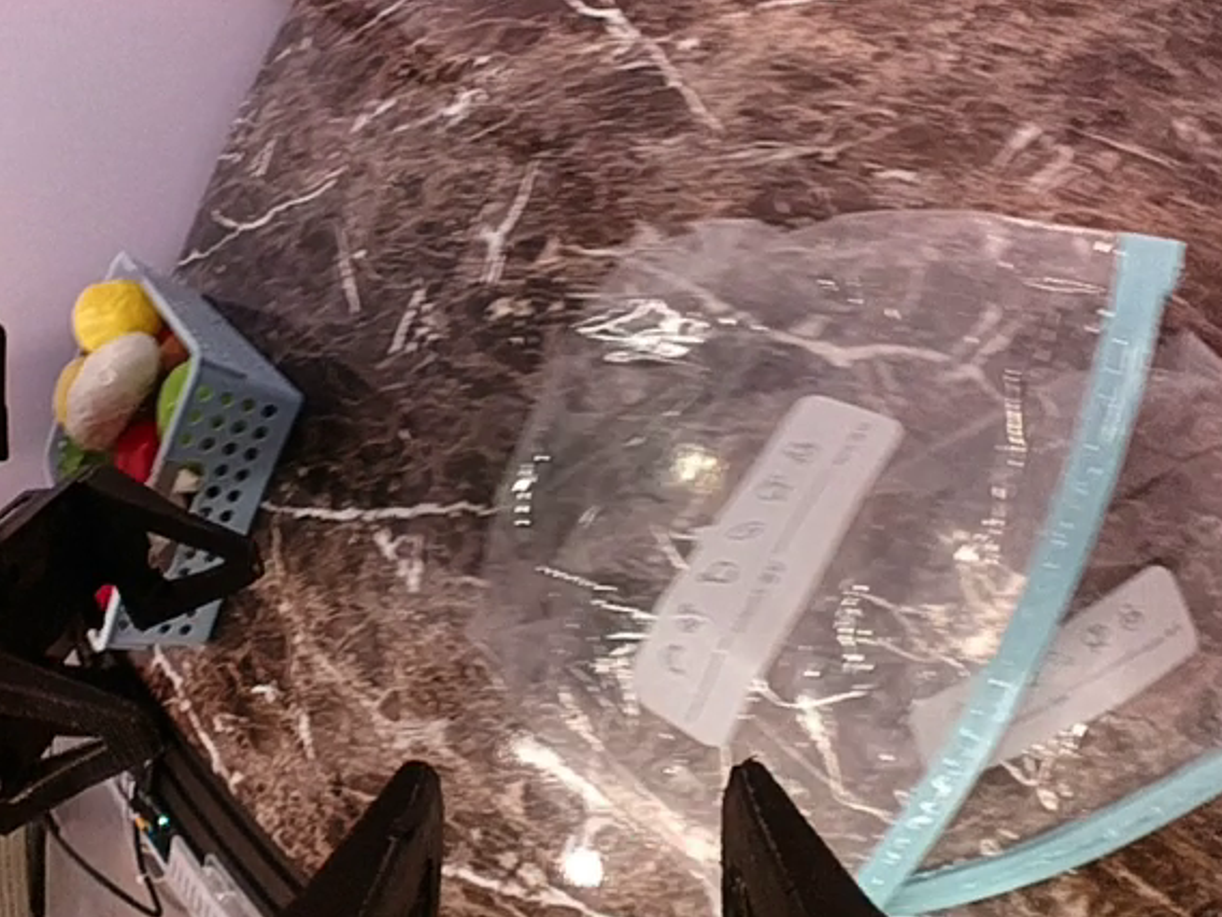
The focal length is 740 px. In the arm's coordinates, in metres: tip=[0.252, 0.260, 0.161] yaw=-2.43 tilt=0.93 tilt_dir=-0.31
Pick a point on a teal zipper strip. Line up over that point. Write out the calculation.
Teal zipper strip: pixel (1147, 265)
Where the gripper would land: (857, 703)
Gap right in the picture ≈ 0.103 m
Gap up in the picture ≈ 0.100 m
Picture right, in the arm's axes = (cos(yaw), sin(yaw)) = (cos(-2.43), sin(-2.43)) = (-0.757, -0.653)
Picture up, in the arm's axes = (-sin(yaw), cos(yaw)) = (0.653, -0.757)
Move = gap right × picture right + gap up × picture up = 0.103 × (-0.757, -0.653) + 0.100 × (0.653, -0.757) = (-0.013, -0.143) m
Target = tip + move = (0.252, 0.260) + (-0.013, -0.143) = (0.239, 0.117) m
Length of the move = √((-0.013)² + (-0.143)²) = 0.144 m
Lined up to begin with (within 0.02 m)? 0.144 ≥ 0.02, so no
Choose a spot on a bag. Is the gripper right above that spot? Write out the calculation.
Bag: pixel (803, 498)
Where the gripper would land: (857, 703)
Gap right in the picture ≈ -0.002 m
Gap up in the picture ≈ 0.061 m
Picture right, in the arm's axes = (cos(yaw), sin(yaw)) = (cos(-2.43), sin(-2.43)) = (-0.757, -0.653)
Picture up, in the arm's axes = (-sin(yaw), cos(yaw)) = (0.653, -0.757)
Move = gap right × picture right + gap up × picture up = -0.002 × (-0.757, -0.653) + 0.061 × (0.653, -0.757) = (0.041, -0.045) m
Target = tip + move = (0.252, 0.260) + (0.041, -0.045) = (0.293, 0.215) m
Length of the move = √(0.041² + (-0.045)²) = 0.061 m
Lined up (within 0.02 m)? 0.061 ≥ 0.02, so no
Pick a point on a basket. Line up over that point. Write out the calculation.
Basket: pixel (235, 416)
Where the gripper would land: (857, 703)
Gap right in the picture ≈ -0.321 m
Gap up in the picture ≈ 0.146 m
Picture right, in the arm's axes = (cos(yaw), sin(yaw)) = (cos(-2.43), sin(-2.43)) = (-0.757, -0.653)
Picture up, in the arm's axes = (-sin(yaw), cos(yaw)) = (0.653, -0.757)
Move = gap right × picture right + gap up × picture up = -0.321 × (-0.757, -0.653) + 0.146 × (0.653, -0.757) = (0.338, 0.099) m
Target = tip + move = (0.252, 0.260) + (0.338, 0.099) = (0.590, 0.359) m
Length of the move = √(0.338² + 0.099²) = 0.352 m
Lined up to begin with (within 0.02 m)? 0.352 ≥ 0.02, so no
